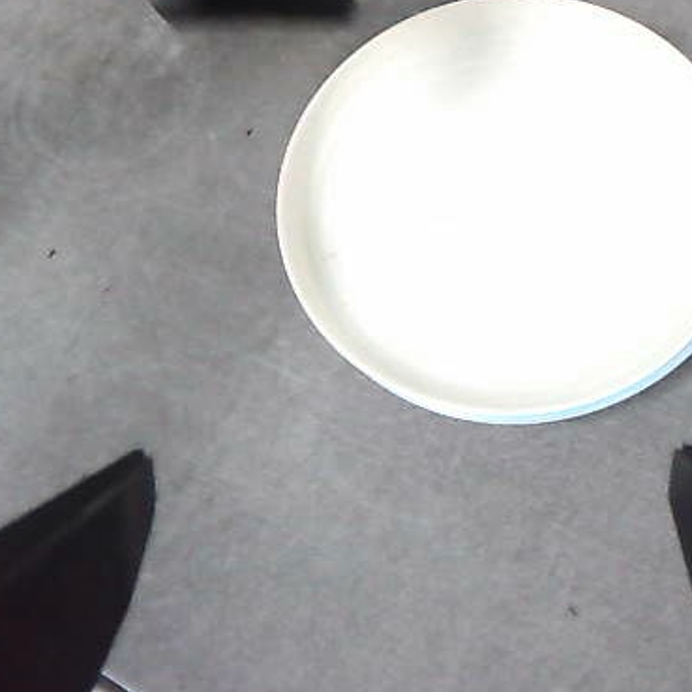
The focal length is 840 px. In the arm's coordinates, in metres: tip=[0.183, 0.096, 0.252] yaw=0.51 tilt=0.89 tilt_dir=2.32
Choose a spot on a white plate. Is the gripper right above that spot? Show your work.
White plate: at (520, 195)
Where the gripper would land: (578, 628)
Gap right in the image ≈ -0.011 m
Gap up in the image ≈ 0.186 m
Image right, in the arm's axes = (cos(yaw), sin(yaw)) = (cos(0.51), sin(0.51)) = (0.873, 0.488)
Image up, in the arm's axes = (-sin(yaw), cos(yaw)) = (-0.488, 0.873)
Move = gap right × image right + gap up × image up = -0.011 × (0.873, 0.488) + 0.186 × (-0.488, 0.873) = (-0.100, 0.157) m
New position = tip + move = (0.183, 0.096) + (-0.100, 0.157) = (0.083, 0.253) m
Distance to move = √((-0.100)² + 0.157²) = 0.186 m
Lined up (within 0.02 m)? 0.186 ≥ 0.02, so no
